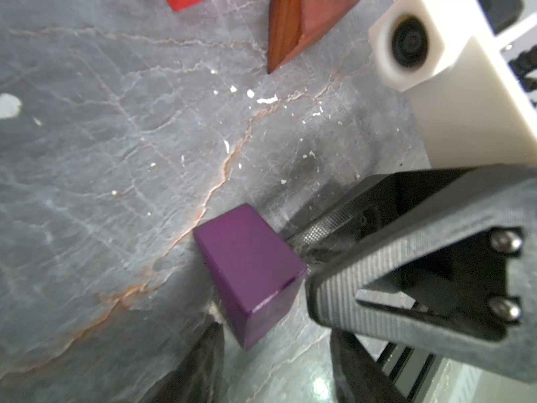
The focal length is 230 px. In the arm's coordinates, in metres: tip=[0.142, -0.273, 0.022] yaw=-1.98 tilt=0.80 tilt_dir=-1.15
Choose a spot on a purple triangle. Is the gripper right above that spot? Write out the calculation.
Purple triangle: pixel (250, 275)
Where the gripper would land: (273, 329)
Error right in the image ~ -0.016 m
Error up in the image ~ 0.025 m
Image right, in the arm's axes = (cos(yaw), sin(yaw)) = (cos(-1.98), sin(-1.98)) = (-0.398, -0.917)
Image up, in the arm's axes = (-sin(yaw), cos(yaw)) = (0.917, -0.398)
Move = error right * image right + error up * image up = -0.016 * (-0.398, -0.917) + 0.025 * (0.917, -0.398) = (0.029, 0.005) m
Target = tip + move = (0.142, -0.273) + (0.029, 0.005) = (0.171, -0.268) m
Length of the move = sqrt(0.029**2 + 0.005**2) = 0.029 m
Lined up (within 0.02 m)? 0.029 >= 0.02, so no
